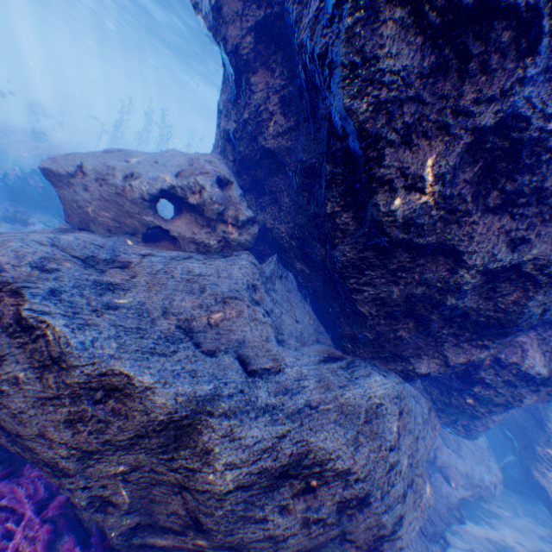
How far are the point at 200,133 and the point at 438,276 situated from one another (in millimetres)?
83509

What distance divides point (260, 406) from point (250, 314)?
142 centimetres

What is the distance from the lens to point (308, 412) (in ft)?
11.0

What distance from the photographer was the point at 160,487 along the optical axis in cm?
306

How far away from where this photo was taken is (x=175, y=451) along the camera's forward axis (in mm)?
2906

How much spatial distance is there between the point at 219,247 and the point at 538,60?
4380 millimetres

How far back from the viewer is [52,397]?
9.09ft

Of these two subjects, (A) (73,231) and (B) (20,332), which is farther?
(A) (73,231)

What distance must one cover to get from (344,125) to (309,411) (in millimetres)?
3185

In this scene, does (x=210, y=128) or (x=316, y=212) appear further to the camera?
(x=210, y=128)

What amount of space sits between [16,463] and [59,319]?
8.78ft

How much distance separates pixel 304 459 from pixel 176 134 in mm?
70134

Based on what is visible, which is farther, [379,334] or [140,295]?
[379,334]

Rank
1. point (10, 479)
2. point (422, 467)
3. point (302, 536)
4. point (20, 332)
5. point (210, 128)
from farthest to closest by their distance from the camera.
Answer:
point (210, 128) → point (422, 467) → point (10, 479) → point (302, 536) → point (20, 332)

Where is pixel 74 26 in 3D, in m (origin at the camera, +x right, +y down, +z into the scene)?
(-23.99, -29.74, 32.88)

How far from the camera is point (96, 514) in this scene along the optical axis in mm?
3137

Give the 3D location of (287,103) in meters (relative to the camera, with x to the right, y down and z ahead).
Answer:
(0.17, -2.54, 4.07)

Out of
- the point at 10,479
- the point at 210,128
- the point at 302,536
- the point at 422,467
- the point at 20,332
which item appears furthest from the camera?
the point at 210,128

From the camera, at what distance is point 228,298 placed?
4.23 metres

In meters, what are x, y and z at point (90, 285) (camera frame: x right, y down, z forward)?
(-2.32, 0.11, 3.45)

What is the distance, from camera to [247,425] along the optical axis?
3.00 metres

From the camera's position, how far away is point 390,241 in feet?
9.82

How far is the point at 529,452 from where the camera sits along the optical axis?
7.88m
